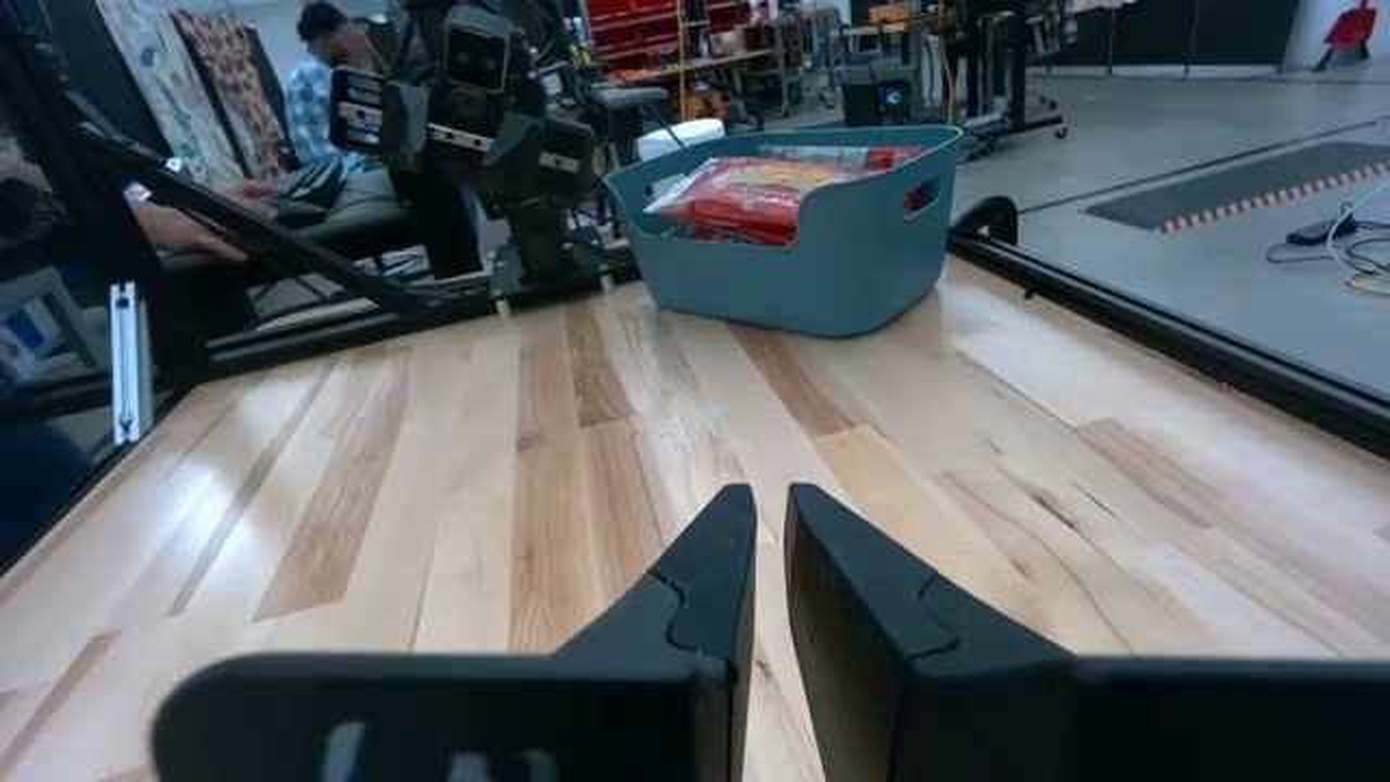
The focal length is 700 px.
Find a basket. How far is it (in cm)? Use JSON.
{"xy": [828, 285], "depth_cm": 51.4}
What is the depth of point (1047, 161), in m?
4.57
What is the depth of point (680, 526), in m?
0.36
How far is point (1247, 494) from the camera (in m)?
0.32
